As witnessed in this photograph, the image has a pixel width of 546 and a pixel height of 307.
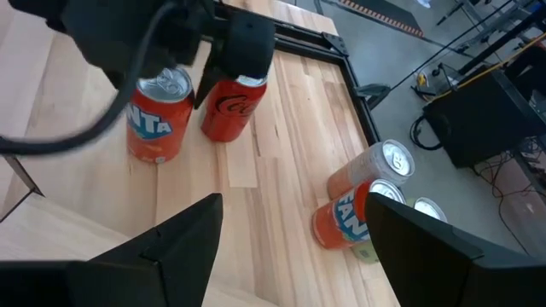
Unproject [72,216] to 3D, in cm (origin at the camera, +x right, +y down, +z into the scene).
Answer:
(-18.0, 5.4, 24.8)

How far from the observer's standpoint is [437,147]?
81.50 inches

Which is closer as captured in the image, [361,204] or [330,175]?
[361,204]

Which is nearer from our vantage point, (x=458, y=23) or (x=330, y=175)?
(x=330, y=175)

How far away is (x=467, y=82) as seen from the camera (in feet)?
6.656

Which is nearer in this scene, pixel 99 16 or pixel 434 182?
pixel 99 16

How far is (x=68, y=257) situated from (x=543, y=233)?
316.3cm

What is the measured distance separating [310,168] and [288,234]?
12.1cm

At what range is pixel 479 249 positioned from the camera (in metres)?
0.062

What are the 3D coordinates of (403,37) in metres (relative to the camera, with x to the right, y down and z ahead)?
(1.468, -1.306, 3.042)

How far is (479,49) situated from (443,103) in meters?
2.012

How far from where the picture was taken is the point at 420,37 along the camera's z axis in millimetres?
3263

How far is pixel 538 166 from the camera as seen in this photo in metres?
2.121

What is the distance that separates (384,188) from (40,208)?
13.58 inches

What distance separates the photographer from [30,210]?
23.6cm

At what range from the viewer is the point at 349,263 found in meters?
0.398

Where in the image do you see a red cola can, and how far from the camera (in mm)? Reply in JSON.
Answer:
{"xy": [232, 107], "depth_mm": 336}

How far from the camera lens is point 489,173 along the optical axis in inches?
90.25
